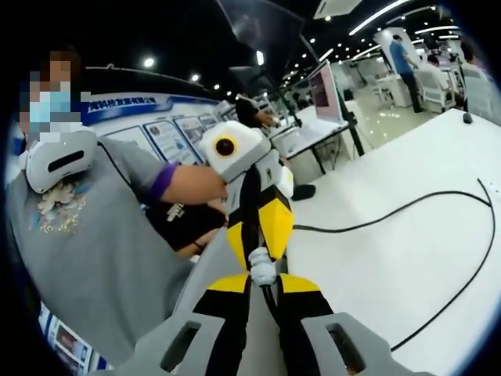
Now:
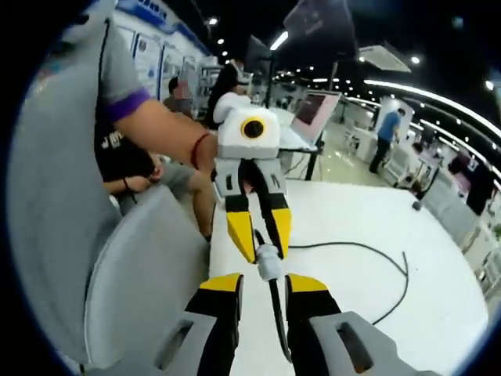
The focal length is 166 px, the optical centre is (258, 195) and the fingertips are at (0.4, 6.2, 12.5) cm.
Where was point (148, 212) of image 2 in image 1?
[212, 255]
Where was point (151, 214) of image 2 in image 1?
[215, 256]
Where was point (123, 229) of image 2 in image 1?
[193, 276]
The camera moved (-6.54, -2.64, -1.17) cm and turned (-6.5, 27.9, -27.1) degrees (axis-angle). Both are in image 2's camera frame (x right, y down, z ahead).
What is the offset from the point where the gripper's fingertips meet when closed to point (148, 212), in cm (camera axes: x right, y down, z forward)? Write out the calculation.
In image 1: (212, 255)
Lens distortion: too large to triangulate
Depth ≈ 23.8 cm
Right of the camera ≈ -18.8 cm
Down from the camera ≈ 2.9 cm
From the fingertips = (right, down, depth) − fingertips = (-18.8, 2.9, 23.8) − (0.4, 6.2, 12.5) = (-19.2, -3.3, 11.3) cm
Between the fingers? no
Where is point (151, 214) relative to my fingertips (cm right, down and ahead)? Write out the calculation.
In image 1: (215, 256)
Lens distortion: too large to triangulate
Depth ≈ 24.4 cm
Right of the camera ≈ -18.6 cm
Down from the camera ≈ 3.2 cm
From the fingertips = (right, down, depth) − fingertips = (-18.6, 3.2, 24.4) − (0.4, 6.2, 12.5) = (-19.0, -3.0, 11.9) cm
Between the fingers? no
